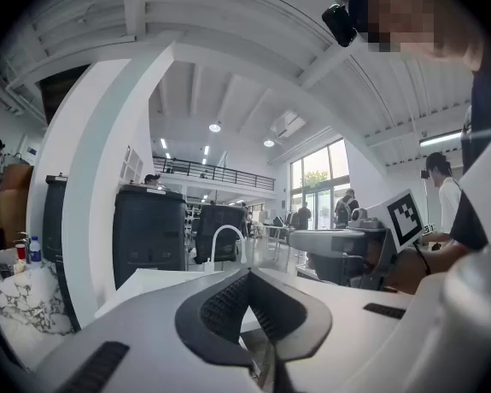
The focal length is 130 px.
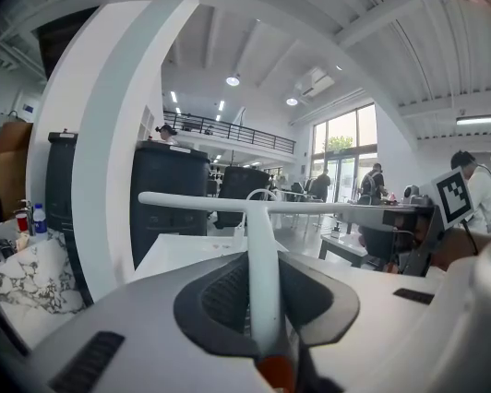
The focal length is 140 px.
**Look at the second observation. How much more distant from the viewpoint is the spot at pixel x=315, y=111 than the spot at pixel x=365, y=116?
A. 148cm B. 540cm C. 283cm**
A.

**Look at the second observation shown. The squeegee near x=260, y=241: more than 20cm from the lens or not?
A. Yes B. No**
B.

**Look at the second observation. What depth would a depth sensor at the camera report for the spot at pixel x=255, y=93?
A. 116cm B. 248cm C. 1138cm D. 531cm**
D.

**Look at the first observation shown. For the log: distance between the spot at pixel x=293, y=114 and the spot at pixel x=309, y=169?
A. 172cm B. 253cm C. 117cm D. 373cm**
B.

